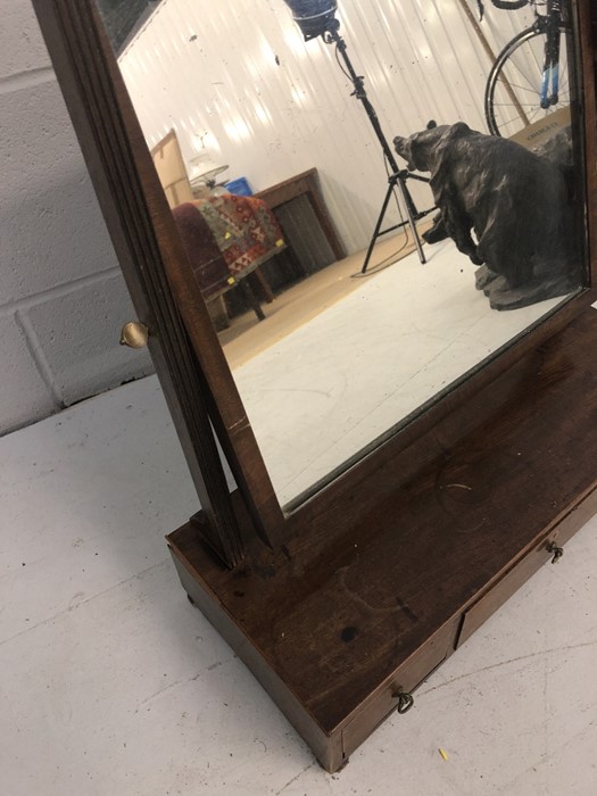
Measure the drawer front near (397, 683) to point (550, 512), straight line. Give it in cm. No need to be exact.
around 19 centimetres

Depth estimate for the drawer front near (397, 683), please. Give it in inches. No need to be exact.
around 24 inches

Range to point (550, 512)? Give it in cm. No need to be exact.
around 67 centimetres

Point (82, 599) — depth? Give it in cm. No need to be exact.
around 78 centimetres

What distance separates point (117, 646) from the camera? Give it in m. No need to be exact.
around 0.73 metres

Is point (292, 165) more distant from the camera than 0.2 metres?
yes

